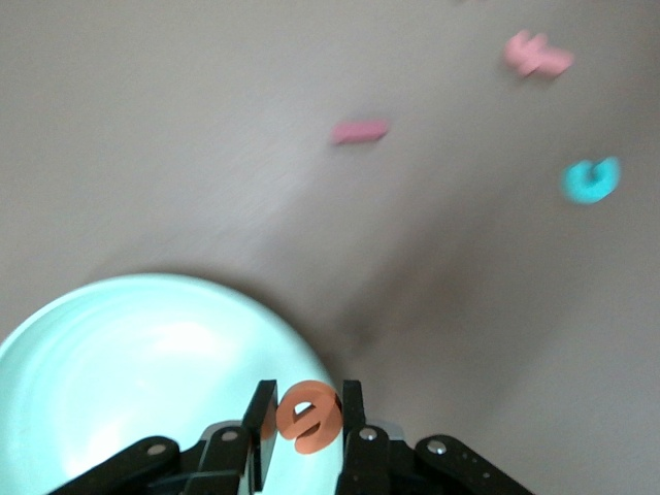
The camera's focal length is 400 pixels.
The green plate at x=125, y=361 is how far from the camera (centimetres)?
22.2
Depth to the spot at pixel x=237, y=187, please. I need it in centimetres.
22.0
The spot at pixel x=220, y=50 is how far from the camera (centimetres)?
21.3
